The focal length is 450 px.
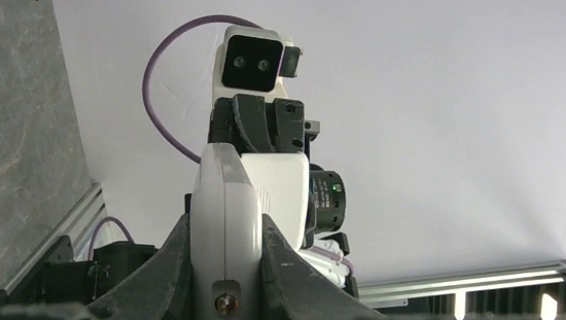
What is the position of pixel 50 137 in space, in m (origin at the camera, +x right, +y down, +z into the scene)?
(-0.347, -0.034, 0.630)

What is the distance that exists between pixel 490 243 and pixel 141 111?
742mm

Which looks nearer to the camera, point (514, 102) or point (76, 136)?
point (76, 136)

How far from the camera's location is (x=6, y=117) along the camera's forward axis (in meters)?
0.505

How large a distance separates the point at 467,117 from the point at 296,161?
750 millimetres

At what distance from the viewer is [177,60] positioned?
2.554ft

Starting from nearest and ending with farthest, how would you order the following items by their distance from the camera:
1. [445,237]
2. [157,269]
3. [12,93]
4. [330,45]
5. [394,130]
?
[157,269], [12,93], [330,45], [394,130], [445,237]

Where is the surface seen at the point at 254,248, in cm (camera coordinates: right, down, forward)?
(-0.7, 2.0, 10.1)

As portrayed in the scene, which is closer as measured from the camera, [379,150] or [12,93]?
[12,93]

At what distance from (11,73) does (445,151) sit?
747 mm

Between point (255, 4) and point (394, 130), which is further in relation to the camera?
point (394, 130)

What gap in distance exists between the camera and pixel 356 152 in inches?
34.15

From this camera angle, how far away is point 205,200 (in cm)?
10.1

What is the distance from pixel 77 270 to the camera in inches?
20.92

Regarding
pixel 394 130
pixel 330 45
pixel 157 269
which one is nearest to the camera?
pixel 157 269

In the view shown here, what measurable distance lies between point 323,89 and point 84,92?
1.417 ft

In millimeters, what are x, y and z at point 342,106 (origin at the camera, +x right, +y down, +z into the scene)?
(106, -99, 840)

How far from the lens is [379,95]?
841 mm

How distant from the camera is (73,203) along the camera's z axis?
0.687 metres

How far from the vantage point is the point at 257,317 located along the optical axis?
0.327 feet

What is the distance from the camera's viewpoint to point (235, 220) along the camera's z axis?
0.100 meters

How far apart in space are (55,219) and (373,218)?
0.590 metres
